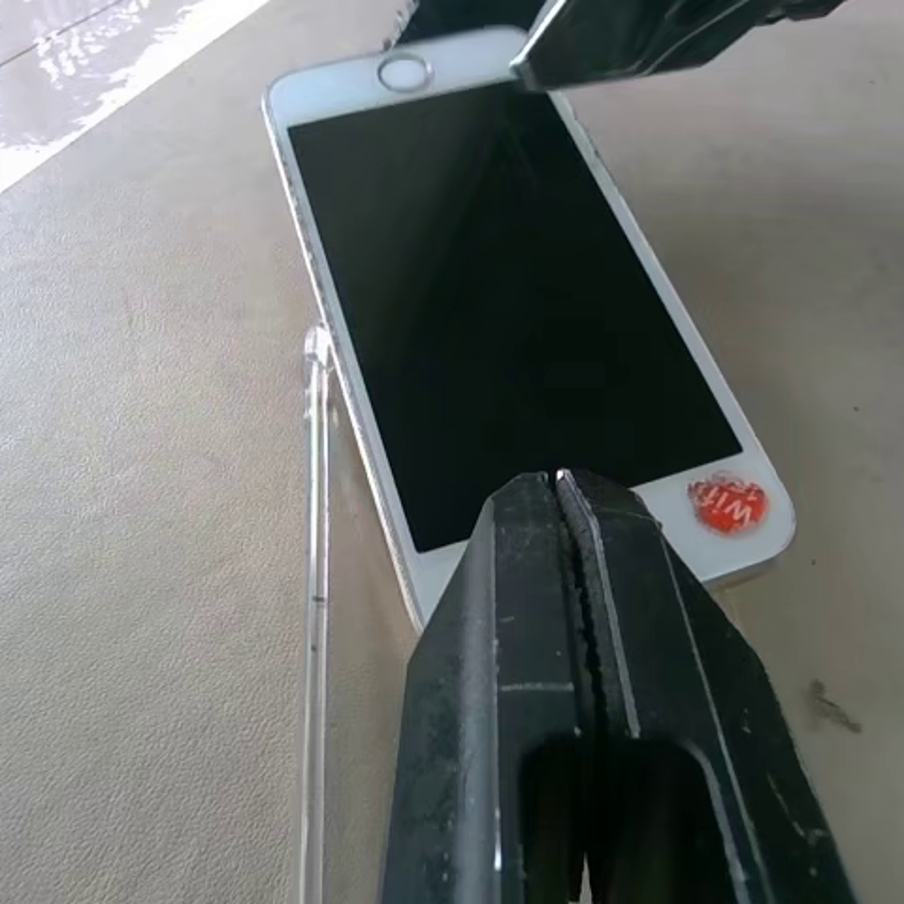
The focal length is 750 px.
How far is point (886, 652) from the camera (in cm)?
11.1
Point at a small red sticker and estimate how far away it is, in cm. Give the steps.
Location: (729, 503)
Opposite edges: (696, 516), (764, 491)
Span in the image = sqrt((764 - 696)^2 + (516 - 491)^2) = 72 px
Actual span: about 1.1 cm
Distance from the camera = focal length * actual span / span in the image = 750 * 1.1 / 72 = 11.5 cm
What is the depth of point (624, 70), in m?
0.118
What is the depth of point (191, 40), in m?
0.198
